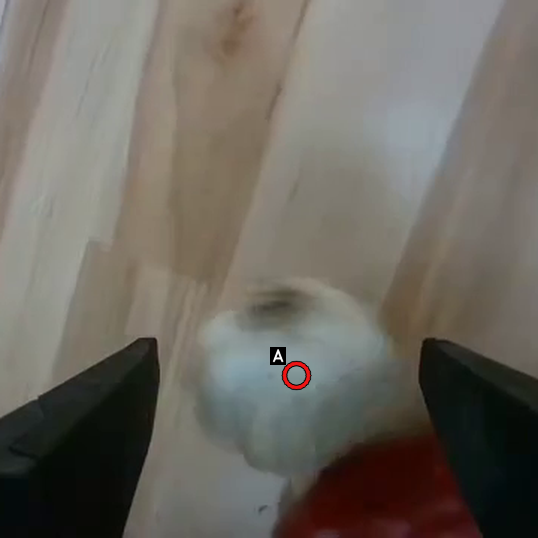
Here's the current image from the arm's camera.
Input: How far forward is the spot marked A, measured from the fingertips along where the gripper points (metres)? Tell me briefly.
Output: Still 0.014 metres.
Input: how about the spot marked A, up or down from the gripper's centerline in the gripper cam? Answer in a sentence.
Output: The gripper should go down.
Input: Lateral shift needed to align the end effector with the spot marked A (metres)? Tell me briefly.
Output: Estimate: 0.003 metres right.
